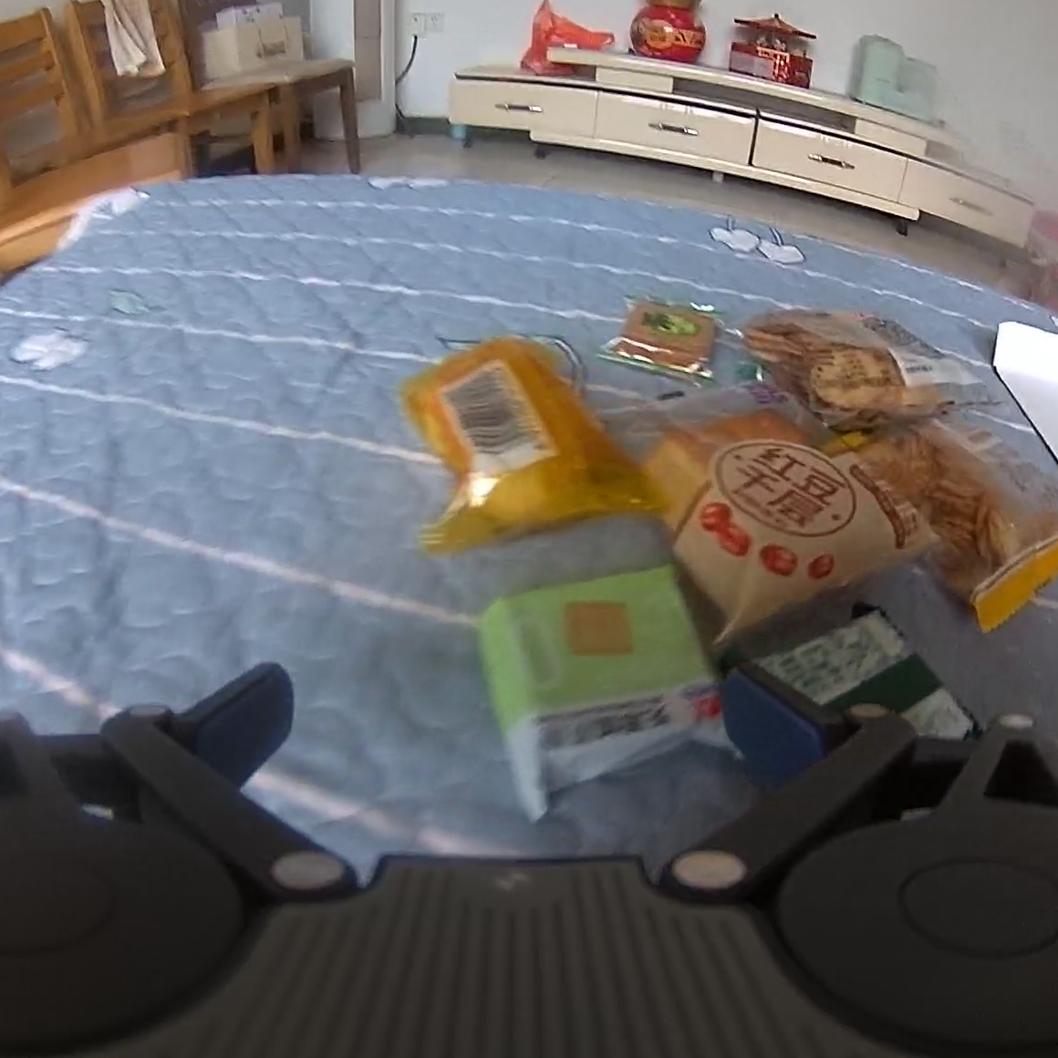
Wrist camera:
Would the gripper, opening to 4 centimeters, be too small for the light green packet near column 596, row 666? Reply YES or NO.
YES.

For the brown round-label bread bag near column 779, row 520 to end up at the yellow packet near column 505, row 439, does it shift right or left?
Left.

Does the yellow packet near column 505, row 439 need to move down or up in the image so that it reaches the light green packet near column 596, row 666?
Down.

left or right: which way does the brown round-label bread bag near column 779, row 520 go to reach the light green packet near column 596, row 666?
Left.

